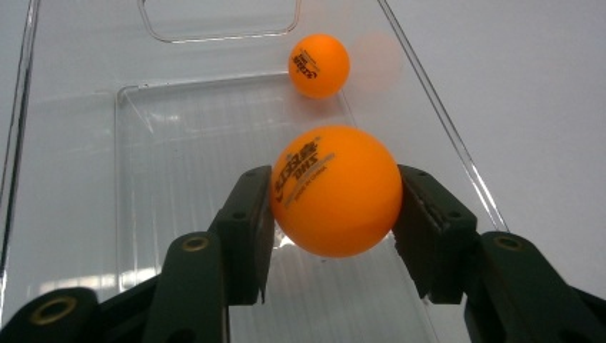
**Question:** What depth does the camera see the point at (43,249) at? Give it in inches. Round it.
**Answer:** around 6in

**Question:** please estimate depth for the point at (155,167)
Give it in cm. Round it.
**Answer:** around 19cm

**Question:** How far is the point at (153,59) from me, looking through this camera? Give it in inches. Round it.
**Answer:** around 9in

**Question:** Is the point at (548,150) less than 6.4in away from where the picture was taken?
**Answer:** no

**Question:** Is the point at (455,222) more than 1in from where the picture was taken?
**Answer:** yes

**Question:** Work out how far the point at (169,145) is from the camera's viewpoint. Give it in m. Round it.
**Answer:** around 0.20m

